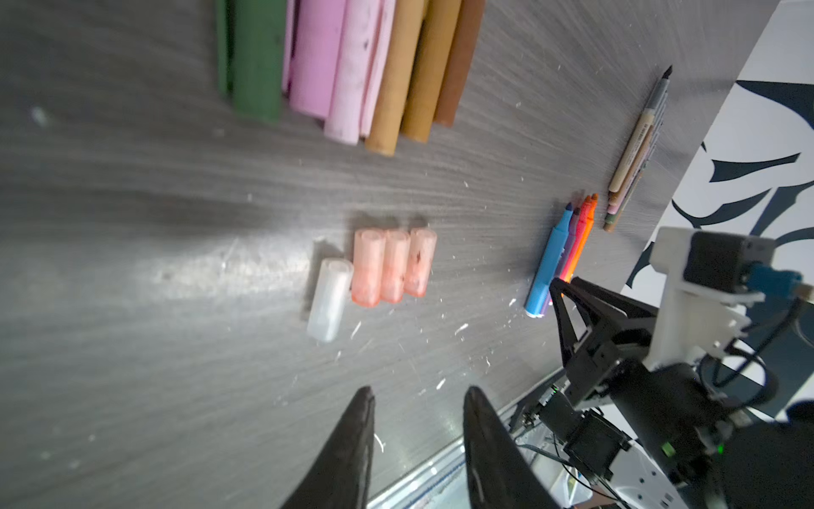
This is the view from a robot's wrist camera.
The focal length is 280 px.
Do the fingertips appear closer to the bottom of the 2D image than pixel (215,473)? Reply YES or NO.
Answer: NO.
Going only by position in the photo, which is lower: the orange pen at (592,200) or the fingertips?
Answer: The fingertips are lower in the photo.
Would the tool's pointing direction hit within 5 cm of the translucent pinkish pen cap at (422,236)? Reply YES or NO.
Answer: YES
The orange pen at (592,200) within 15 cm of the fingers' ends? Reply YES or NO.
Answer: NO
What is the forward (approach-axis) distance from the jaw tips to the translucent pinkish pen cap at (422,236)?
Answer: That'd be 8.1 cm.
